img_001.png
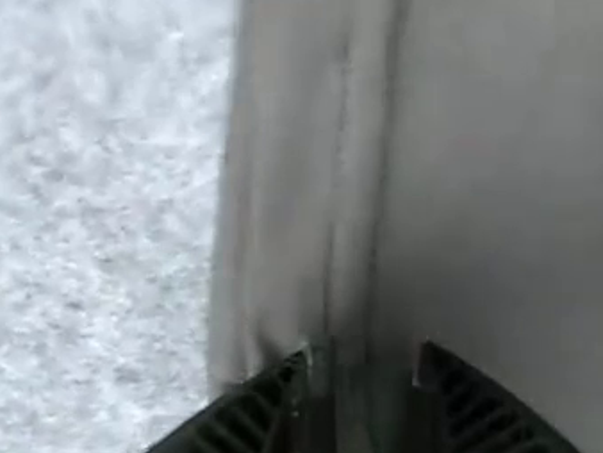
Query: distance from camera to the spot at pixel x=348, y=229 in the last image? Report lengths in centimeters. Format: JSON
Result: {"answer_cm": 11.9}
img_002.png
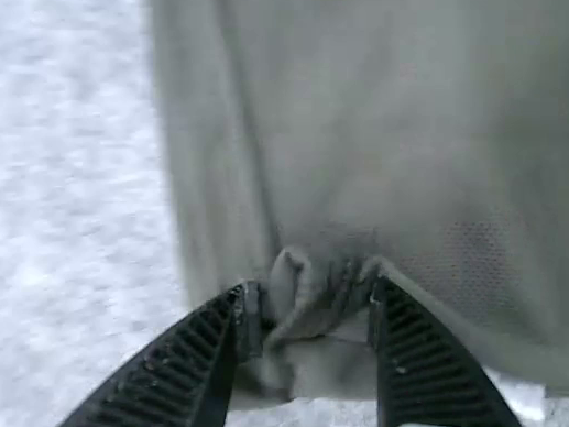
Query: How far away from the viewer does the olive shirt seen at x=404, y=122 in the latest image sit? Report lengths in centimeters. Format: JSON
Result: {"answer_cm": 12.6}
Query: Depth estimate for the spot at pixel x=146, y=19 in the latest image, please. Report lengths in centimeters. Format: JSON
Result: {"answer_cm": 12.7}
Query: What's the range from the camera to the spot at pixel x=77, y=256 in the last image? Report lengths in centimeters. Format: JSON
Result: {"answer_cm": 14.3}
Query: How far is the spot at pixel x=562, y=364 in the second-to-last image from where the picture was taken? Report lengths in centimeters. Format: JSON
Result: {"answer_cm": 12.3}
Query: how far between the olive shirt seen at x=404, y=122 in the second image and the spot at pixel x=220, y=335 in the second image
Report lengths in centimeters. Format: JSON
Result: {"answer_cm": 6.9}
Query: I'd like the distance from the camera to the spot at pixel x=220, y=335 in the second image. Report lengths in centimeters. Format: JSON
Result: {"answer_cm": 11.0}
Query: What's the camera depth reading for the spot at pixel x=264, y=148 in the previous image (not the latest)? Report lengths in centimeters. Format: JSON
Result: {"answer_cm": 11.9}
